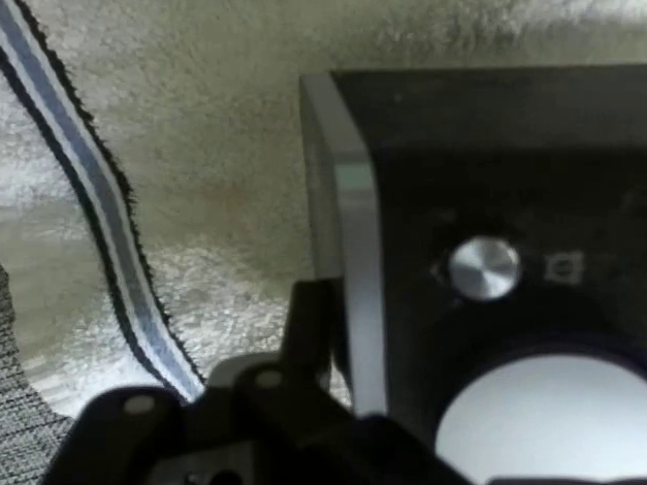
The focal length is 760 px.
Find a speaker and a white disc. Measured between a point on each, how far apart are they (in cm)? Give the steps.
Speaker: pixel (563, 211), depth ≈ 10.9 cm
White disc: pixel (559, 417), depth ≈ 11.9 cm
Difference in the image plane ≈ 3.3 cm
Depth difference = 11.9 - 10.9 = 1.0 cm
Straight-line distance = √(difference in the image plane² + depth difference²) = √(3.3² + 1.0²) = 3.4 cm
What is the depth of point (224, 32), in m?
0.197
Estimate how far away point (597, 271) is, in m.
0.112
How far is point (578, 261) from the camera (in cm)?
11.2
